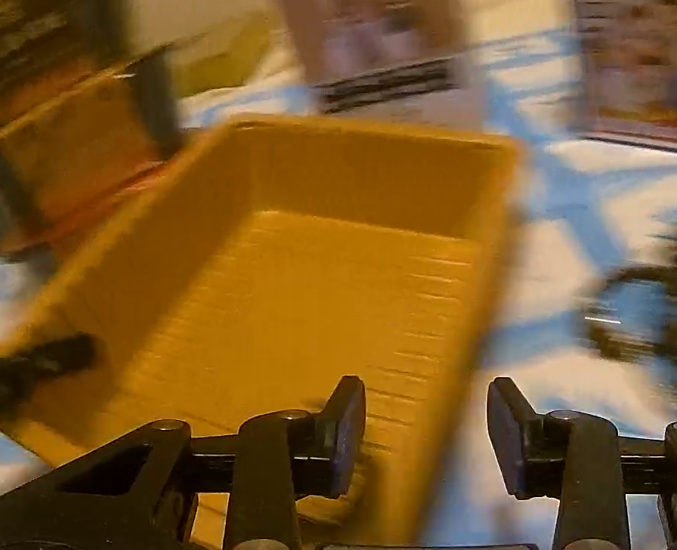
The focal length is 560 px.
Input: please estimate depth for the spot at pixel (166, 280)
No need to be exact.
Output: 33 cm
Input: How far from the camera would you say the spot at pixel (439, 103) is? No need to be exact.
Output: 40 cm
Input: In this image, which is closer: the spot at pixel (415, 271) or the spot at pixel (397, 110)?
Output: The spot at pixel (415, 271)
